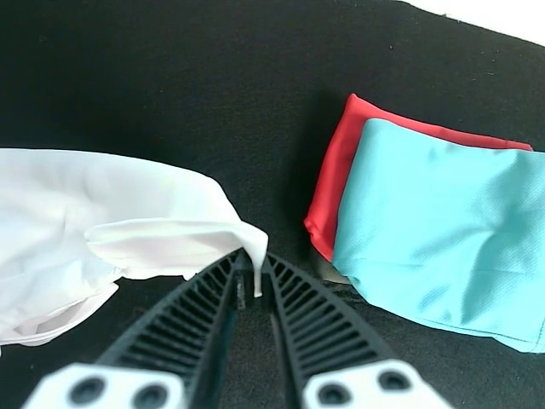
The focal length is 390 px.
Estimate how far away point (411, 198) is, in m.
0.267
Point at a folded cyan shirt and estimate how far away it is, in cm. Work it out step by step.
Pixel: (443, 231)
Edge pixels: (431, 326), (469, 147)
Size in pixels = √((469 - 431)² + (326 - 147)²) = 183 px
Physical size ≈ 12.7 cm
Depth = focal length · physical size / size in pixels = 390 · 12.7 / 183 = 27.1 cm
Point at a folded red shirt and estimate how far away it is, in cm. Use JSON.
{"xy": [336, 179], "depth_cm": 29.5}
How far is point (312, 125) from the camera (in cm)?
35.9
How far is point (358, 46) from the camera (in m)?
0.381
